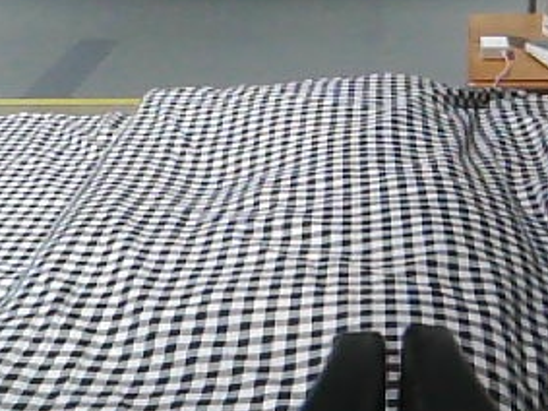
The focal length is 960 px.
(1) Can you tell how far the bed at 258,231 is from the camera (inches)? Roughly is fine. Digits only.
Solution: 40
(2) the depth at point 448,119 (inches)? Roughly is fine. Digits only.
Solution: 51
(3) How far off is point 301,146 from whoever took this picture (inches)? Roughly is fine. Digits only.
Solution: 48
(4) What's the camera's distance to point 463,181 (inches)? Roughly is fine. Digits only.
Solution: 42
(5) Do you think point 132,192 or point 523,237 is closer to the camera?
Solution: point 523,237
